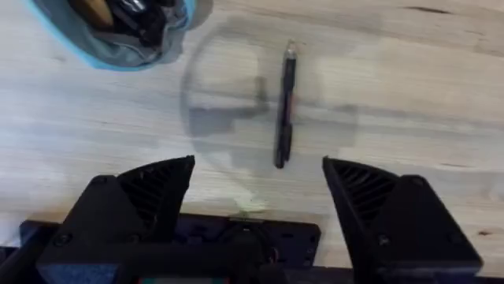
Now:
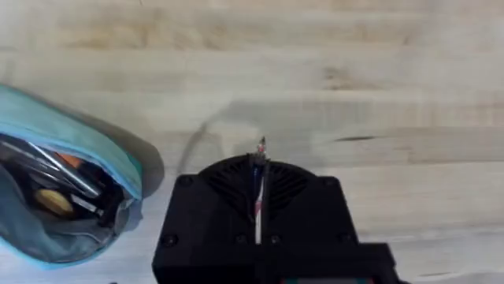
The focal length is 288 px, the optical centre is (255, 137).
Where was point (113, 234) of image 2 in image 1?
[159, 53]
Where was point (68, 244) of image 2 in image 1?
[113, 51]
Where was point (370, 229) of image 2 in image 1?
[409, 112]
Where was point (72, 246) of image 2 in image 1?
[117, 53]
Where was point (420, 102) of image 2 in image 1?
out of view
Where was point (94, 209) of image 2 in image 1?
[135, 27]
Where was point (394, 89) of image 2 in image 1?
out of view
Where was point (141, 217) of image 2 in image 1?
[181, 51]
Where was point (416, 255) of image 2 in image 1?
[444, 145]
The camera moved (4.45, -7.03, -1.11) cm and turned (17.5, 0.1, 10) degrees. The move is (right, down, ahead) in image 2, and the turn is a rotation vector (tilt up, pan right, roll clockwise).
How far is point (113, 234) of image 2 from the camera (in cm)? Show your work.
Same point in image 1: (159, 53)
Lens distortion: small
Corrected for the turn = (159, 53) rotated by (-17.5, -0.1, -10) degrees = (156, 160)
Parallax in y = 160 − 234 = -74 px
Pixels from centre = 160 − 137 = 23 px
Depth = (focal length × move down − pixels from centre × move ahead) / parallax = (288 × (-7.03) − 23 × (-1.11)) / (-74) = (-2024.64 − (-25.53)) / (-74) = -1999.11 / (-74) = 27.0 cm
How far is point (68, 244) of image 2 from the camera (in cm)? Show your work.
Same point in image 1: (113, 51)
Lens distortion: small
Corrected for the turn = (113, 51) rotated by (-17.5, -0.1, -10) degrees = (112, 166)
Parallax in y = 166 − 244 = -78 px
Pixels from centre = 166 − 137 = 29 px
Depth = (focal length × move down − pixels from centre × move ahead) / parallax = (288 × (-7.03) − 29 × (-1.11)) / (-78) = (-2024.64 − (-32.19)) / (-78) = -1992.45 / (-78) = 25.5 cm
